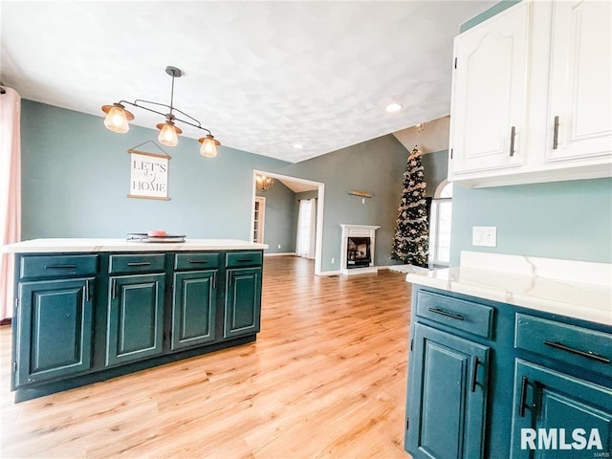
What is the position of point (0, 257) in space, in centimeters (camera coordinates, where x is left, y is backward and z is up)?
(298, -250, -27)

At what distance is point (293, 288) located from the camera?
182 inches

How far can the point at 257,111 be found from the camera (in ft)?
9.66

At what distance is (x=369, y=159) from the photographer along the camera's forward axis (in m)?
6.84

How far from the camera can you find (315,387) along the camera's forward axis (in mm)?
1808

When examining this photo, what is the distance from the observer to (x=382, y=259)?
24.0 feet

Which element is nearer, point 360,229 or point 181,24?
point 181,24

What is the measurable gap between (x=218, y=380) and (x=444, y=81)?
3033mm

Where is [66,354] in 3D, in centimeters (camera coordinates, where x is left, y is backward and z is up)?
(152, -163, -79)

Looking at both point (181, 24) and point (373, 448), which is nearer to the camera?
point (373, 448)

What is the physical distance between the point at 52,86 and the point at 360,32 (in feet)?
10.0

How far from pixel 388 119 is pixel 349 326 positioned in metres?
2.47

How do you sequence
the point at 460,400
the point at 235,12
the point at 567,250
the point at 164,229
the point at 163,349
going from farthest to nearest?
the point at 164,229, the point at 163,349, the point at 235,12, the point at 567,250, the point at 460,400

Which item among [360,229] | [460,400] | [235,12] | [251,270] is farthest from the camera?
[360,229]

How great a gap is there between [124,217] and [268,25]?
319 cm

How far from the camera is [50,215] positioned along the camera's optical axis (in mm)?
3098

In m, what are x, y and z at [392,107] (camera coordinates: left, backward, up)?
(-0.92, -2.73, 1.30)

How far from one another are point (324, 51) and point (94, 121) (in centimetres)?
322

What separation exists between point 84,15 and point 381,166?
257 inches

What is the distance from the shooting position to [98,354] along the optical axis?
1.73m

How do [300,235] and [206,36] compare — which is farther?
[300,235]

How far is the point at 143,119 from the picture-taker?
3355 millimetres

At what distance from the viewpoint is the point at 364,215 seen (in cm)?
687
